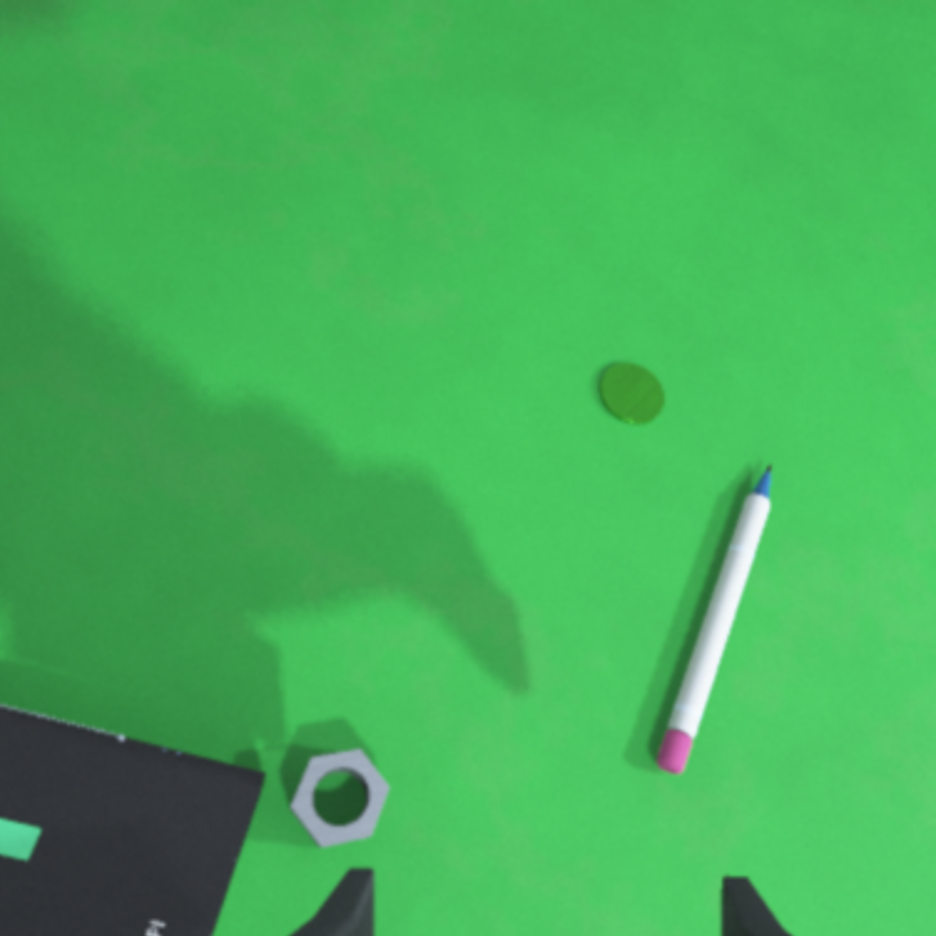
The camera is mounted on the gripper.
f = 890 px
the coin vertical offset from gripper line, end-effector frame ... Up 10 centimetres.
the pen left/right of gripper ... Right.
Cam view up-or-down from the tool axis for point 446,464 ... Up.
